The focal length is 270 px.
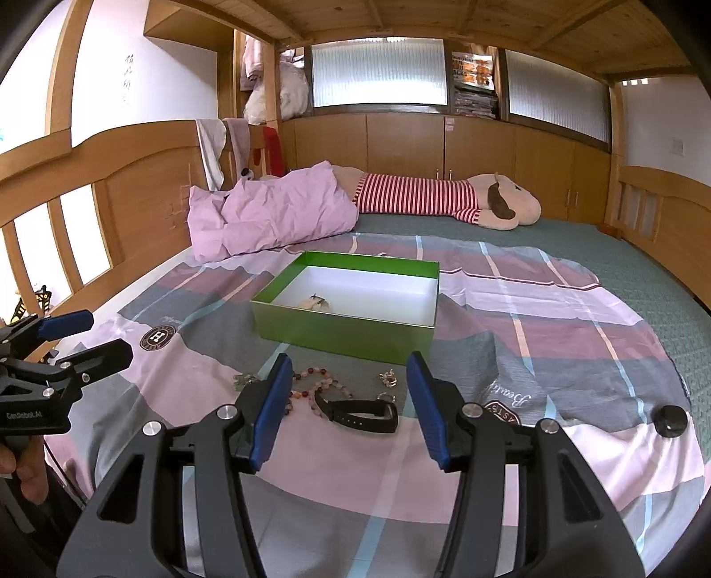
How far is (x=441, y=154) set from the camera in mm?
1157

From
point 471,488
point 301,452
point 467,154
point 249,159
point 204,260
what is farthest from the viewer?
point 467,154

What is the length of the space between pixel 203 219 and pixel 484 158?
123.9 centimetres

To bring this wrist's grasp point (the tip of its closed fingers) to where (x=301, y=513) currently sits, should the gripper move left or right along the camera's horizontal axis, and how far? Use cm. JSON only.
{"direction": "left", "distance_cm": 4.8}

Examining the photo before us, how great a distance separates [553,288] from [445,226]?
0.50 meters

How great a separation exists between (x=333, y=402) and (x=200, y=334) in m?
0.29

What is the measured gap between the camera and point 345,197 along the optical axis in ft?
2.86

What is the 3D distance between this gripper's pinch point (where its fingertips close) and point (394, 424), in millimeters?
176

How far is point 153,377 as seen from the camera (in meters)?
0.32

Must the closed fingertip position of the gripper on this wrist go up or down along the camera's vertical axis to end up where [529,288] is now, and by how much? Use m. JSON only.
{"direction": "up", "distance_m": 0.038}

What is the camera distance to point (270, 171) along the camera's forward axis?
3.997ft

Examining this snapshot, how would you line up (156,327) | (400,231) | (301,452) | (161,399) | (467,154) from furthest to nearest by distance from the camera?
(467,154) > (400,231) > (156,327) > (161,399) > (301,452)

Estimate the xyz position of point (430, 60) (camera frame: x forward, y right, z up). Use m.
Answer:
(0.979, 0.401, 1.161)

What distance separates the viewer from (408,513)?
0.608ft

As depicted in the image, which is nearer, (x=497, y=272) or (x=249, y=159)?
(x=497, y=272)

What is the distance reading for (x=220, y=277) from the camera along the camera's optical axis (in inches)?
24.94

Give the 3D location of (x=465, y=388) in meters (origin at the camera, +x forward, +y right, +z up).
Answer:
(0.315, 0.146, -0.127)

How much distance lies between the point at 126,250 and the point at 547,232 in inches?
57.73

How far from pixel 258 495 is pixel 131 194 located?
29.29 inches

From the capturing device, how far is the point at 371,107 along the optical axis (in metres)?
1.18

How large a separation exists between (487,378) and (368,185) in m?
0.97

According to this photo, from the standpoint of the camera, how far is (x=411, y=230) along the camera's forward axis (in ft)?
2.95

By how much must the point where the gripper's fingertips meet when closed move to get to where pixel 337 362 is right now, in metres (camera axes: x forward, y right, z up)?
(0.250, -0.021, -0.066)

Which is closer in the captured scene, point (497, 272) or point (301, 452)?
point (301, 452)

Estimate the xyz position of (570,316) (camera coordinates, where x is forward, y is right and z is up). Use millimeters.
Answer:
(421, 442, -55)

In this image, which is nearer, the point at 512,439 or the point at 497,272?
the point at 512,439

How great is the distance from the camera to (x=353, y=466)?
23.7 cm
